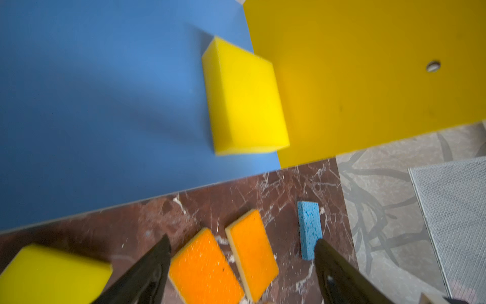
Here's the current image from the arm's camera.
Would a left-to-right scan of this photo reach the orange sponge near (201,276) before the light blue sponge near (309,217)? Yes
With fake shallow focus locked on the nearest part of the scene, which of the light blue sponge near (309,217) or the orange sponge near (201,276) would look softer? The light blue sponge
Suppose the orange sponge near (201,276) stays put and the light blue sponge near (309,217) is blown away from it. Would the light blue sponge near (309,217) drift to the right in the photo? Yes
